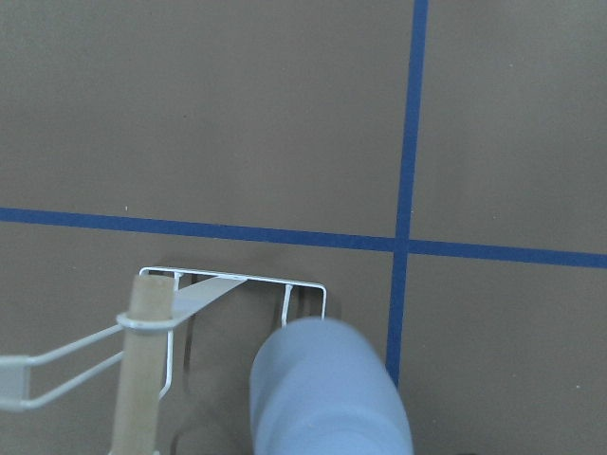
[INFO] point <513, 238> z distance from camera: 31 centimetres
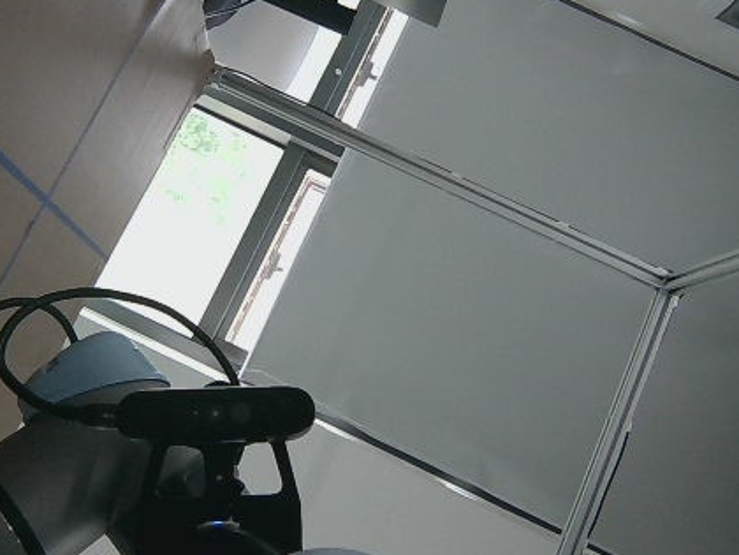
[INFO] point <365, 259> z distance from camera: 279 centimetres
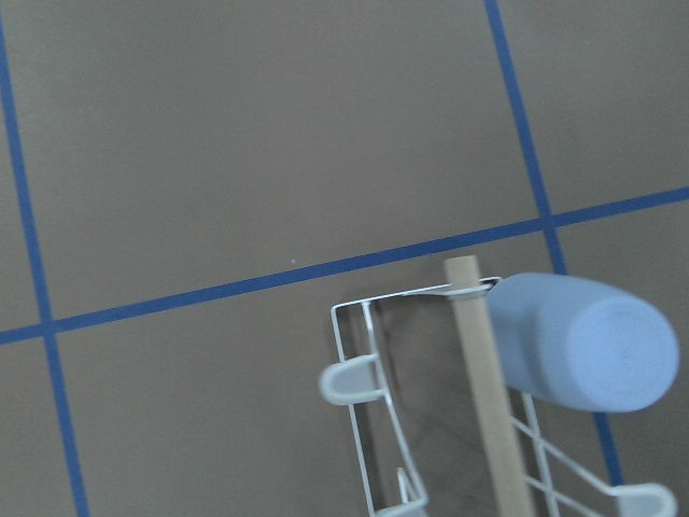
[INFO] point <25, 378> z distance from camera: 38 centimetres
